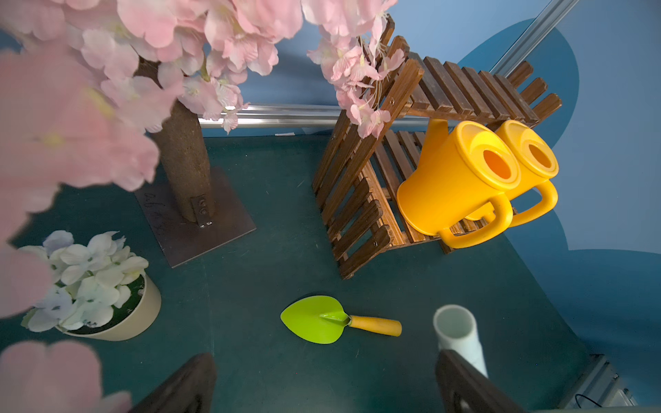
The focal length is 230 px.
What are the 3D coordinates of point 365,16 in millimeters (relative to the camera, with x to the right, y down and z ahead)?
(24, -119, 146)

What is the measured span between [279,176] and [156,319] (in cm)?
29.2

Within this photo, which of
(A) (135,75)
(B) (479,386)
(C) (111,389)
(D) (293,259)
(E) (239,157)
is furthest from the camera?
(E) (239,157)

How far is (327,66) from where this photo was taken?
0.218 metres

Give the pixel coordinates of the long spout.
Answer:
[458,332]

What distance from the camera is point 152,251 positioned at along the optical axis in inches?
13.31

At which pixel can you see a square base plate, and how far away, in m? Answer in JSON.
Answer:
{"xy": [214, 228], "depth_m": 0.380}

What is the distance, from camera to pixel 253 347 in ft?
1.092

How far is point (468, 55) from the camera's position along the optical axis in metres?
0.603

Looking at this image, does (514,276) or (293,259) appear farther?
(514,276)

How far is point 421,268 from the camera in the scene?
0.497 meters

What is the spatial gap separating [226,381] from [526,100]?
0.592 meters

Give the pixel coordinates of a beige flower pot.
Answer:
(117, 314)

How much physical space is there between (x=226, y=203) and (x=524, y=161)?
17.31 inches

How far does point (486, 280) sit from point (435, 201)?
1.237 ft

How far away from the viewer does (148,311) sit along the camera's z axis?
275mm

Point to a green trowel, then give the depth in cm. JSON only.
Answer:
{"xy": [314, 320], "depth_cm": 35.4}

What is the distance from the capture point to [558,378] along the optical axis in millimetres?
507

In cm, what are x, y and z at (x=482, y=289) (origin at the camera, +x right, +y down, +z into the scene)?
(35.8, 15.4, 53.3)

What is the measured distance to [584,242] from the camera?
0.588 m

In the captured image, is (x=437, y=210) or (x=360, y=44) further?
(x=437, y=210)
